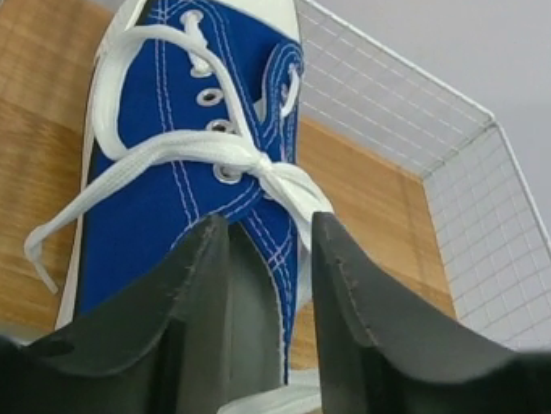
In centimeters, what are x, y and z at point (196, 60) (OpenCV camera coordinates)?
(-2.8, -5.2, 22.0)

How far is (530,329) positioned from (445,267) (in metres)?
0.073

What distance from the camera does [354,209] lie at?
0.374 metres

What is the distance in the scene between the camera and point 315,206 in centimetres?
20.0

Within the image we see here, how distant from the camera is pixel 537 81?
0.487 m

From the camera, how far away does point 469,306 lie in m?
0.372

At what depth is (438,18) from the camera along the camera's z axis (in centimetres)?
43.9

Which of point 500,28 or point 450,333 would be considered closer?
point 450,333

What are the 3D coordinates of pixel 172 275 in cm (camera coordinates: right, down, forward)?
(-1.7, 1.1, 10.4)

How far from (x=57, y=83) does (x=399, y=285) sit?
22.6cm

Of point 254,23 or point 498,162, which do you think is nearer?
point 254,23

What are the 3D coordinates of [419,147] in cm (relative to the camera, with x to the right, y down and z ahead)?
(9.8, -4.1, 43.0)

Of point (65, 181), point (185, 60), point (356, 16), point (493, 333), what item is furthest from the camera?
point (356, 16)

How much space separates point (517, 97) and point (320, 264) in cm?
44.0

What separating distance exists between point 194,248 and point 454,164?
0.341m

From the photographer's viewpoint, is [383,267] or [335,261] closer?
[335,261]

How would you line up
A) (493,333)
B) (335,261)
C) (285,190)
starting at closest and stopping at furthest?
(335,261)
(285,190)
(493,333)

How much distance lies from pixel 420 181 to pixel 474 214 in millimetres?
56

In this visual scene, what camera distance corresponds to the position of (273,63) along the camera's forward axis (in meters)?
0.227

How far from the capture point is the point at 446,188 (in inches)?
16.72

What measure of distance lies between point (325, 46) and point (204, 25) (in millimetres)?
157

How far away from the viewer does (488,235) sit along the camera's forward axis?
0.380 m

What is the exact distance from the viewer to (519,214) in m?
0.369
